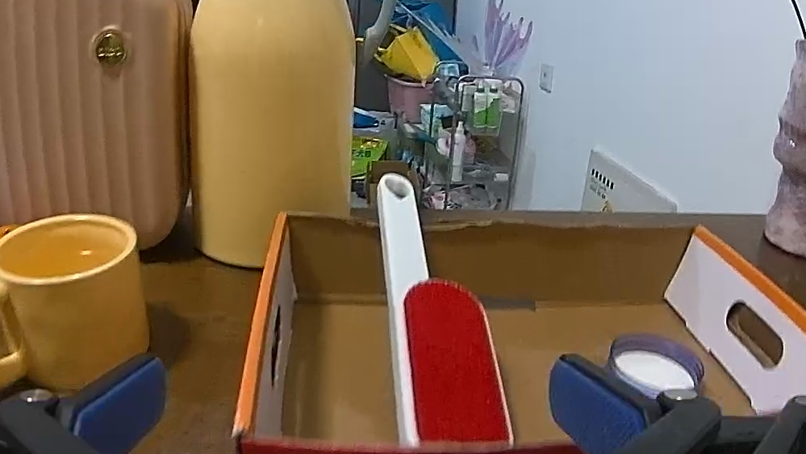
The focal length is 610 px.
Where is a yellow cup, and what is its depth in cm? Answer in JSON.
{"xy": [64, 290], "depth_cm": 29.9}
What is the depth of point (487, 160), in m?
2.142
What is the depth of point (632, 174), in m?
1.351
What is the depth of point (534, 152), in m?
1.981
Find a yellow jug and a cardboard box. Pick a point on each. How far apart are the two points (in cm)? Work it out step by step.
Yellow jug: at (274, 52), depth ~ 43.8 cm
Cardboard box: at (323, 428), depth ~ 31.7 cm
Difference in the image plane ~ 24.1 cm
Depth difference = 43.8 - 31.7 = 12.1 cm
Straight-line distance = sqrt(difference in the image plane**2 + depth difference**2) = sqrt(24.1**2 + 12.1**2) = 27.0 cm
